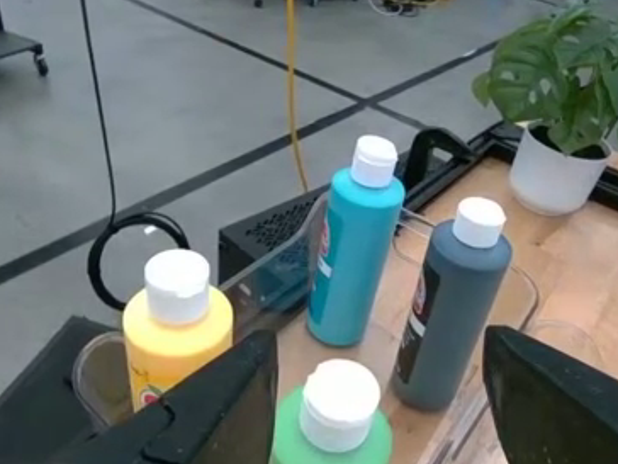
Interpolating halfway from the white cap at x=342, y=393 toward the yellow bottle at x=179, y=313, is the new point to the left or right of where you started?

left

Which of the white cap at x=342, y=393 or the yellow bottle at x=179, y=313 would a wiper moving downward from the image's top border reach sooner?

the yellow bottle

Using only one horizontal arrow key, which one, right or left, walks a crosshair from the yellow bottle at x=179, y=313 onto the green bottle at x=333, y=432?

right

